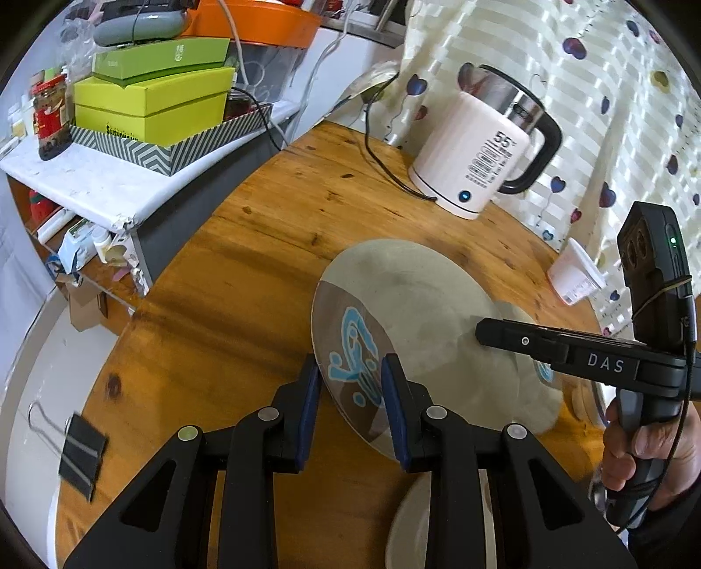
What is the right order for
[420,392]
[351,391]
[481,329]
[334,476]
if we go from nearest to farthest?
[420,392], [351,391], [334,476], [481,329]

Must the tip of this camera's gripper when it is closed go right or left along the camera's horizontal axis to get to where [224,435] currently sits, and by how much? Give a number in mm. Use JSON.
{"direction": "left", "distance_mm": 39}

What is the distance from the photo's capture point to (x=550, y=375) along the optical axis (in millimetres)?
232

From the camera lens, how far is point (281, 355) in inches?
6.65

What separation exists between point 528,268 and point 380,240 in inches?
14.48

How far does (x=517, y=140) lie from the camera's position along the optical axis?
0.278 metres

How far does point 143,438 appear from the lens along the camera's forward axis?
0.104 m

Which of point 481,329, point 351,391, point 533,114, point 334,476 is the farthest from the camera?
point 533,114

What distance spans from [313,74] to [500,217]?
512 millimetres

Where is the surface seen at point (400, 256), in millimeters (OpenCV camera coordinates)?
(34, -25, 176)

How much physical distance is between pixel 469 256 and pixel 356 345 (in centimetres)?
26.0

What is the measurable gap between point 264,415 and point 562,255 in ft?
1.756

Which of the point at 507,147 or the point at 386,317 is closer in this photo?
the point at 386,317

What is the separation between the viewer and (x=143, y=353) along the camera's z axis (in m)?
0.132

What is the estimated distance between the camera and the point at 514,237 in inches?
17.76

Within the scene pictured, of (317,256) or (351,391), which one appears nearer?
(351,391)

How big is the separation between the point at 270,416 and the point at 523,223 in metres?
0.698

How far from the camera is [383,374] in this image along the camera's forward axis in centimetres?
11.4

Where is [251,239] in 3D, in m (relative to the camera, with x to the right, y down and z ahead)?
(-0.082, -0.046, 0.215)

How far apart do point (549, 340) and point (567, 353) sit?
1.9 cm

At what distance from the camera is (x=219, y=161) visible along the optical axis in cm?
30.7

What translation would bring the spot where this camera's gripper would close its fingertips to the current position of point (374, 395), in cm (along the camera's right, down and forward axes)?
(1.2, 1.3, -1.3)

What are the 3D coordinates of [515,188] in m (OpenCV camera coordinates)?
(0.298, -0.188, 0.389)

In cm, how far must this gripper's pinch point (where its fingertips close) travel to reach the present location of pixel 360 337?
1.5

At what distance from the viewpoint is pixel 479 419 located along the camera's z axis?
13.5cm

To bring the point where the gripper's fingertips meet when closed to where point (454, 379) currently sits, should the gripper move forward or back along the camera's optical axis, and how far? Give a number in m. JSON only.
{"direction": "forward", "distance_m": 0.019}

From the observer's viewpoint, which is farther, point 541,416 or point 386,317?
point 541,416
